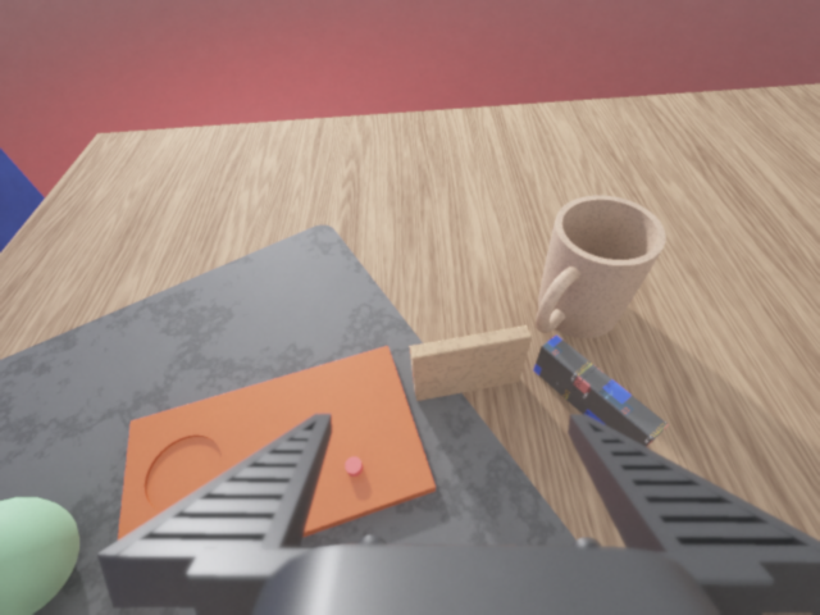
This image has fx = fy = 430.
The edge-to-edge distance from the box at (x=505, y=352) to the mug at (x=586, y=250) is 0.8 inches.
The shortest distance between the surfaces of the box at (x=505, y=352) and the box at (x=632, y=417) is 0.5 inches.
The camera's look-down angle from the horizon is 52 degrees.
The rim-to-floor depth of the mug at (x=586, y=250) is 3.3 inches.
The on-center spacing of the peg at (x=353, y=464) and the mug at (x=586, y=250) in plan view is 9.1 inches.
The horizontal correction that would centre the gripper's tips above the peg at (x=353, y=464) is 2.9 inches.
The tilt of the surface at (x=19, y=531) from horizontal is 47 degrees.
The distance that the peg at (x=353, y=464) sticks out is 0.3 inches.
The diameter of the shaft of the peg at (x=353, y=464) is 0.4 inches.
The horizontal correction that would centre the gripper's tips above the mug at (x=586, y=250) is 8.7 inches.
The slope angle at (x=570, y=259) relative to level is 90 degrees.
